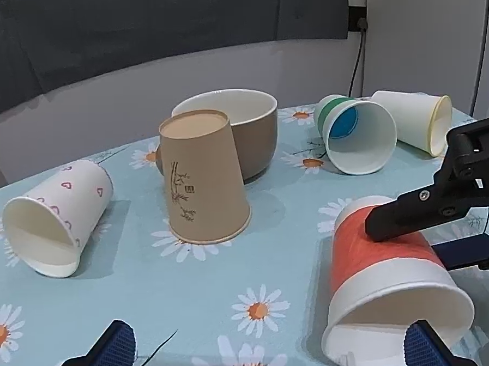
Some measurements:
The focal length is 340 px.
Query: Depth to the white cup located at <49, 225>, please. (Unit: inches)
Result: The camera is 8.3 in from the white cup located at <49, 225>.
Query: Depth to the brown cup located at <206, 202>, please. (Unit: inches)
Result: The camera is 9.3 in from the brown cup located at <206, 202>.
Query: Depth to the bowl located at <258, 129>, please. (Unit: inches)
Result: The camera is 10.8 in from the bowl located at <258, 129>.
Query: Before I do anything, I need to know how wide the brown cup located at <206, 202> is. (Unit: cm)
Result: roughly 5.6 cm
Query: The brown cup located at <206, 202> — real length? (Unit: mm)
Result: It's about 101 mm long.
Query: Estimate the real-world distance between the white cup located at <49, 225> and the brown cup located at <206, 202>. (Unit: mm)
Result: Around 122 mm, point to point.
